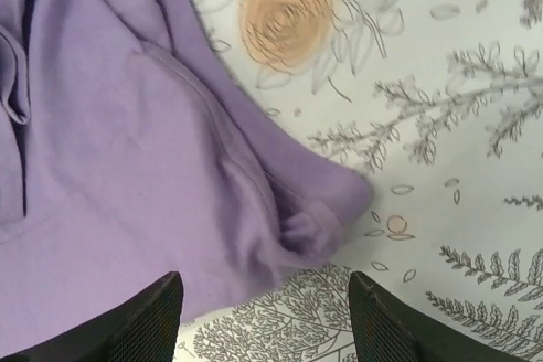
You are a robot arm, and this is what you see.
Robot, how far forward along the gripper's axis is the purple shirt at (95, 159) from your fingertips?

around 0.084 m

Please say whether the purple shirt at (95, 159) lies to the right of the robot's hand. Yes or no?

no

